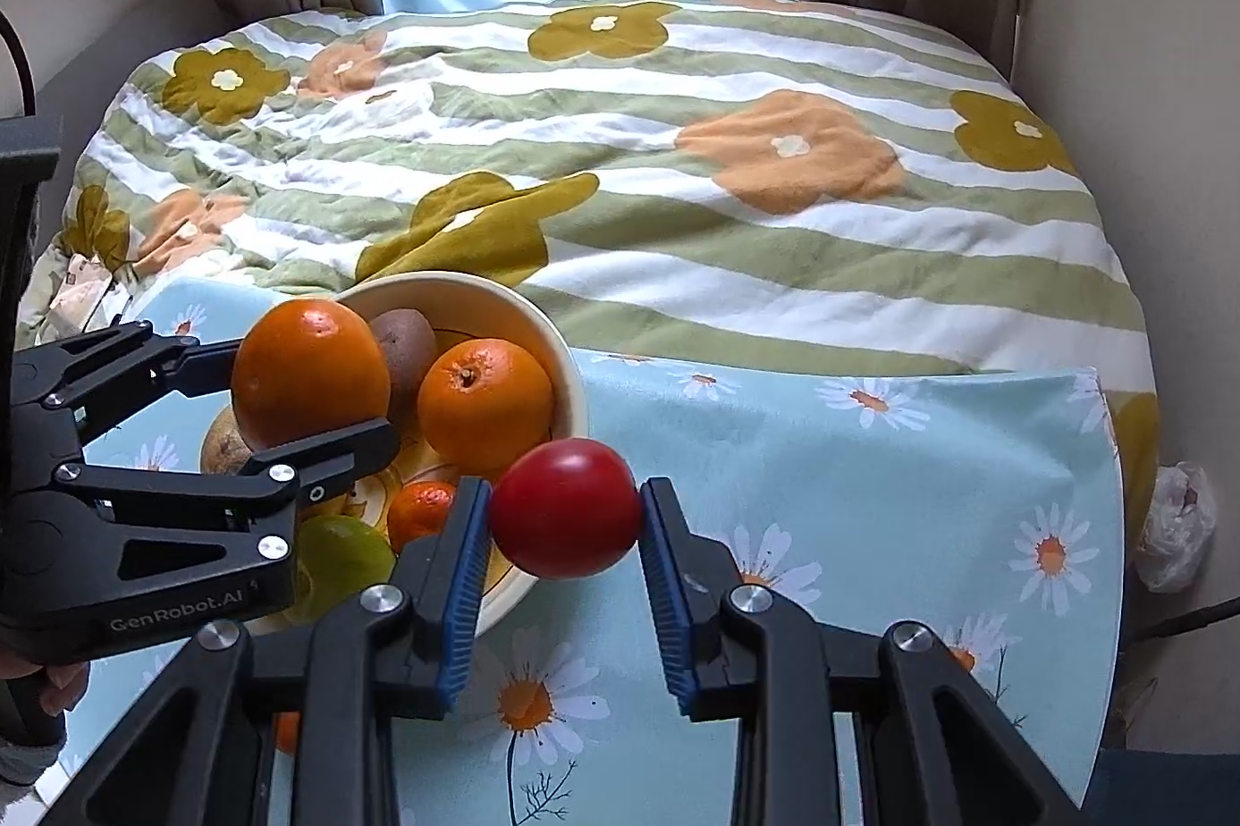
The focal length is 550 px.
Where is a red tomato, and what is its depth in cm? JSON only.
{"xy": [566, 510], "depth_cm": 10.8}
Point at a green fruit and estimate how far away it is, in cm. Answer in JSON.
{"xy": [342, 555], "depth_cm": 18.1}
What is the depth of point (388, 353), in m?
0.245
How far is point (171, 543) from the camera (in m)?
0.095
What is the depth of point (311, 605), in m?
0.172
